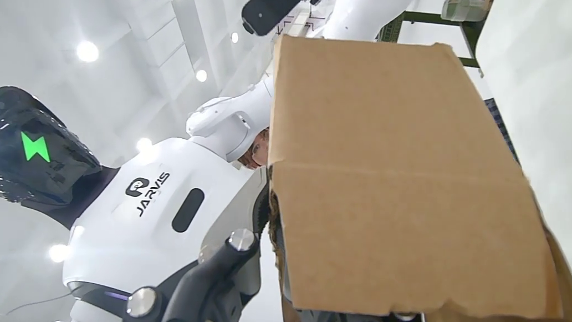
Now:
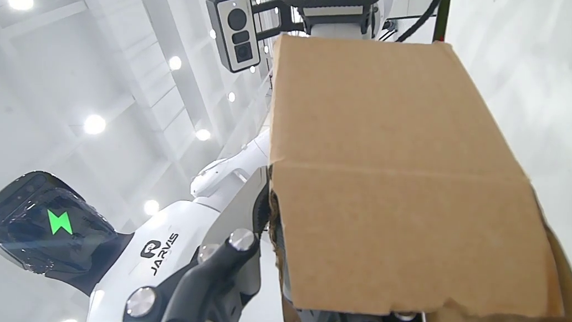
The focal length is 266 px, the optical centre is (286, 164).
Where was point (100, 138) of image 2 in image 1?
[93, 67]
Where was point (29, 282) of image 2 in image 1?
[19, 208]
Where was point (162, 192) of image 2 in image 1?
[156, 131]
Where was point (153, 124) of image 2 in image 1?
[150, 58]
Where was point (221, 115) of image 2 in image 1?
[222, 57]
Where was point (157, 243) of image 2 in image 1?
[145, 181]
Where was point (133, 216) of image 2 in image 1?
[125, 153]
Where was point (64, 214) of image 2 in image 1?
[41, 139]
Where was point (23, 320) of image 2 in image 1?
[13, 244]
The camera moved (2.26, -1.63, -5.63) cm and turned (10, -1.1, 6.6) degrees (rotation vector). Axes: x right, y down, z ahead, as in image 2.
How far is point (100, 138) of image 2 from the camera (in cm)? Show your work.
In image 1: (93, 67)
Lens distortion: too large to triangulate
Depth ≈ 386.8 cm
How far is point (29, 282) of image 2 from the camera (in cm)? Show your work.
In image 1: (19, 208)
Lens distortion: too large to triangulate
Depth ≈ 269.5 cm
